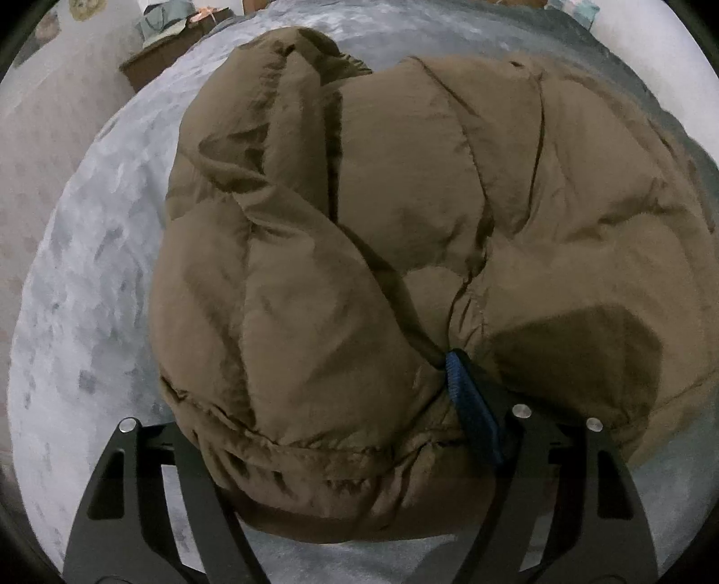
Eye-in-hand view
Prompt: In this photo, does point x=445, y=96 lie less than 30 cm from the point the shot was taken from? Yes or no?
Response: Yes

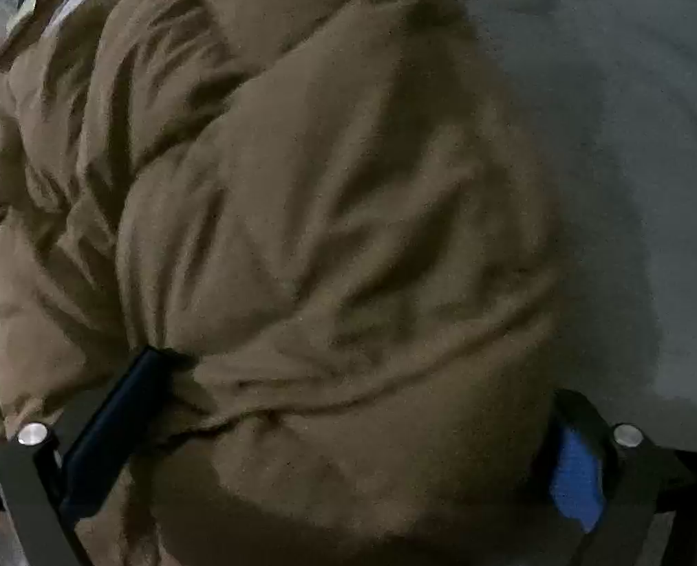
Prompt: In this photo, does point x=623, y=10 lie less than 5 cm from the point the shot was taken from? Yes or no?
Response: No

